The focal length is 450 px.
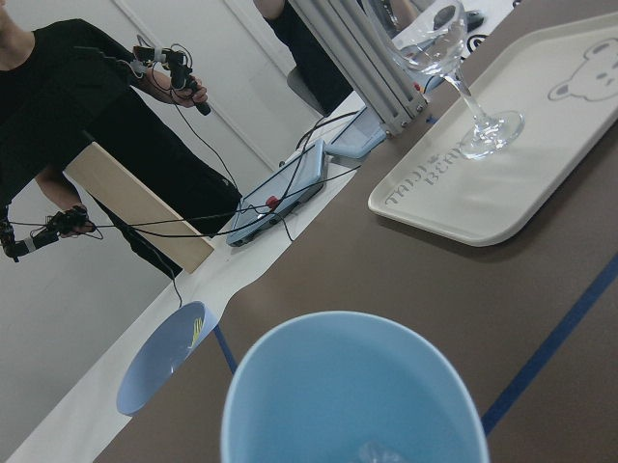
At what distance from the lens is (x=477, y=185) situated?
0.43 m

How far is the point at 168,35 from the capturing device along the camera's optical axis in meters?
2.22

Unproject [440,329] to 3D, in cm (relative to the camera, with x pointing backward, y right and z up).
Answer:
(-34.1, 10.0, -7.2)

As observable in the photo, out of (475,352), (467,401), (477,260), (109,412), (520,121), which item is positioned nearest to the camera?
(467,401)

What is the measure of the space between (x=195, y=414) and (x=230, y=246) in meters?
0.65

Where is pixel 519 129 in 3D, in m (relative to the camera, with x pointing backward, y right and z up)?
(-0.443, 0.207, 0.103)

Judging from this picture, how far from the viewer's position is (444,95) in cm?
61.4

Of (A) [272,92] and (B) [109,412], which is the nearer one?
(B) [109,412]

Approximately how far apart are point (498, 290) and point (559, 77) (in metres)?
0.27

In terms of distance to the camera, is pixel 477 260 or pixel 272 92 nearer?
pixel 477 260

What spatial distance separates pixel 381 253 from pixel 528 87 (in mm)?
244

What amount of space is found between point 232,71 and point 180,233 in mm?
1497

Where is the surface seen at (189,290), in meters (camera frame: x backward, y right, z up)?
(-1.099, -0.293, -0.139)

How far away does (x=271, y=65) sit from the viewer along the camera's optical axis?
2.44 meters

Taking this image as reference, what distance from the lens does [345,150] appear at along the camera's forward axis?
95.0 cm

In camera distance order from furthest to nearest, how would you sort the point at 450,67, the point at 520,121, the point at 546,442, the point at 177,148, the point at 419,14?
the point at 177,148 → the point at 520,121 → the point at 450,67 → the point at 419,14 → the point at 546,442

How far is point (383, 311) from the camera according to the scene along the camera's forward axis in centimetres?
39.9

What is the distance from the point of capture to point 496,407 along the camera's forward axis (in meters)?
0.27

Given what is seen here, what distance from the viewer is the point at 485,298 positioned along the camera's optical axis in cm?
33.2

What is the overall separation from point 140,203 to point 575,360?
1.03 m

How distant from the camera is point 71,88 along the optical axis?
99.8cm

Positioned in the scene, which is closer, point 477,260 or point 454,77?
point 477,260

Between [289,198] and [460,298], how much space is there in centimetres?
66.7
